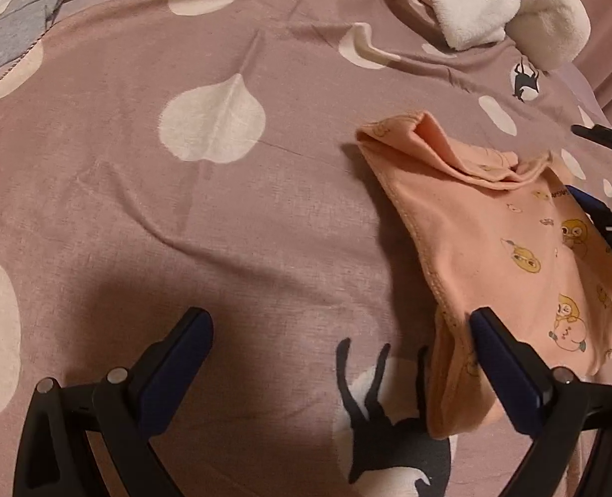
- nearer of pixel x=224, y=233 and pixel x=228, y=369: pixel x=228, y=369
- nearer of pixel x=153, y=65 and pixel x=274, y=330: pixel x=274, y=330
- nearer of pixel x=318, y=419 and pixel x=300, y=295: pixel x=318, y=419
- depth to pixel x=97, y=144: 12.4 centimetres
- pixel x=224, y=233 ↔ pixel x=318, y=419 distance: 8.4 centimetres
- line length pixel x=274, y=330 to pixel x=97, y=144: 12.7 centimetres
